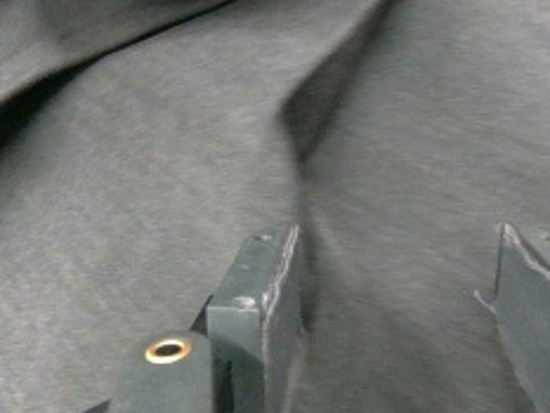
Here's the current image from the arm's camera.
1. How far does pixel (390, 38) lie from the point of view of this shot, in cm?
16.4 cm
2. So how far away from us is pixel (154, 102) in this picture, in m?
0.170 m
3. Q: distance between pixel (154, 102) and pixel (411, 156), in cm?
8.3 cm
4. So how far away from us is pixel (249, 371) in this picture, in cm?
7.1 cm
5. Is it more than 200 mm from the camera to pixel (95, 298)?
nope
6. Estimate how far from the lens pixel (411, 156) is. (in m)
0.139 m
